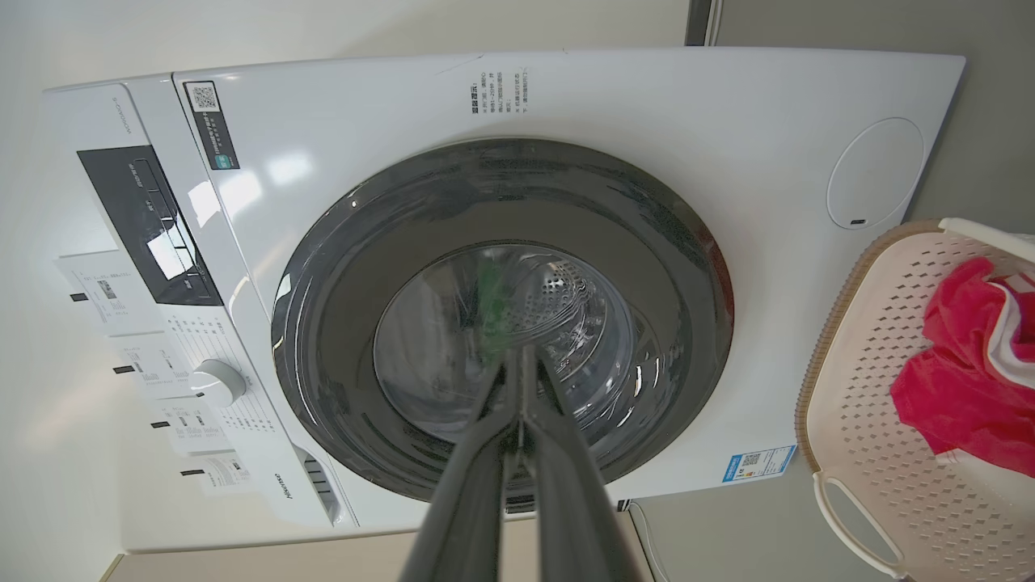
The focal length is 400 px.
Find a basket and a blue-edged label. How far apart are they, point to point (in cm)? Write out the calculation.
Basket: at (950, 512), depth ≈ 39.0 cm
Blue-edged label: at (760, 463), depth ≈ 69.4 cm
Gap across the image ≈ 5.7 cm
Depth gap = 69.4 − 39.0 = 30.4 cm
Straight-line distance = √(gap across the image² + depth gap²) = √(5.7² + 30.4²) = 30.9 cm
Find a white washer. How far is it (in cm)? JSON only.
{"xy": [691, 175], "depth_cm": 41.8}
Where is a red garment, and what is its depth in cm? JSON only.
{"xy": [954, 415], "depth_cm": 40.5}
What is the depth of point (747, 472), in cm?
70.6
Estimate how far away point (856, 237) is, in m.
0.48
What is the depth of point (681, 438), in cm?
63.2
